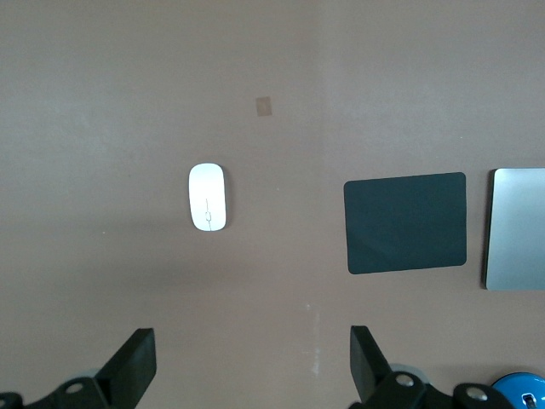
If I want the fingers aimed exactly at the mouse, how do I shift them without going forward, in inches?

4 inches to the left; 3 inches up.

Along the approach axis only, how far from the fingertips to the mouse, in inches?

About 15 inches.

